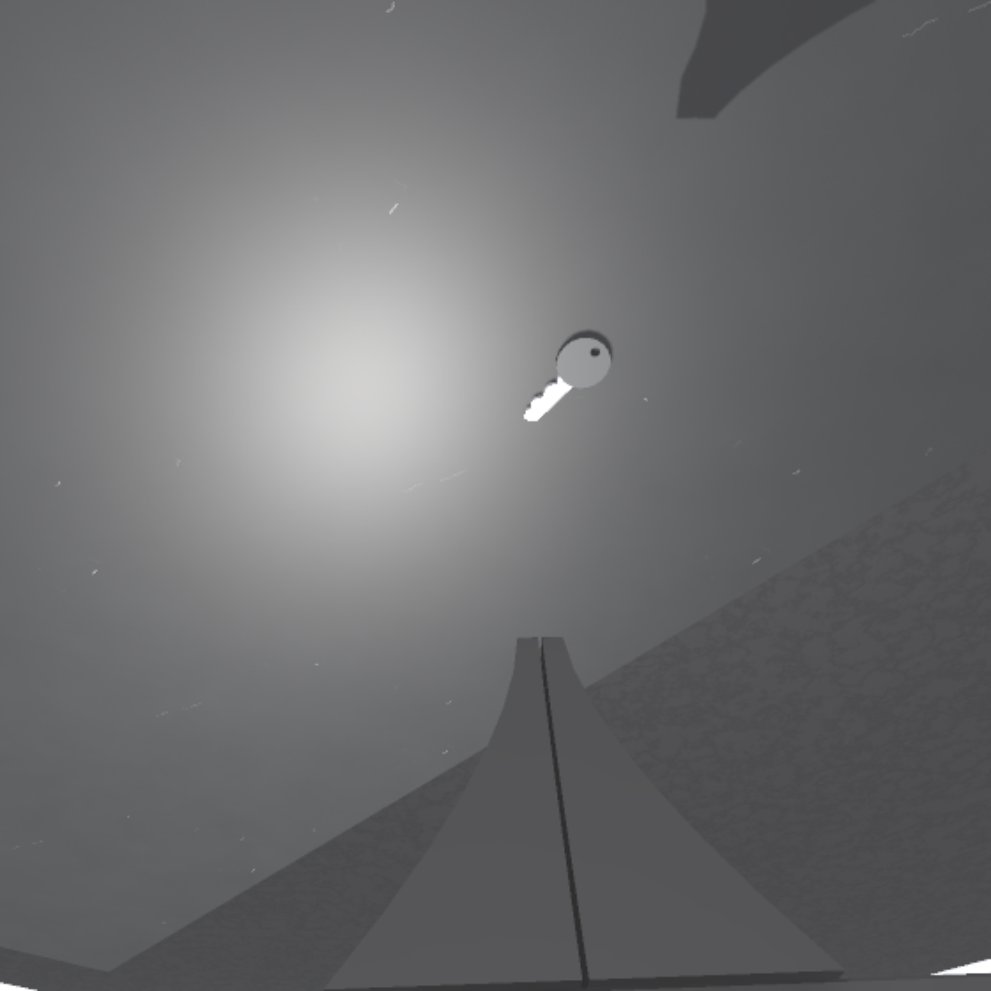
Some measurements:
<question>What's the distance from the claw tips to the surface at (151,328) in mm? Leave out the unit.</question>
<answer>208</answer>
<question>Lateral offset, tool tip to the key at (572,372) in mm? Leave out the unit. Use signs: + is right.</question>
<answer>+26</answer>
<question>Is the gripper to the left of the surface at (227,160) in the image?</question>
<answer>no</answer>
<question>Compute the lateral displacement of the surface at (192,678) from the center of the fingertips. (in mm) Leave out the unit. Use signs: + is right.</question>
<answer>-189</answer>
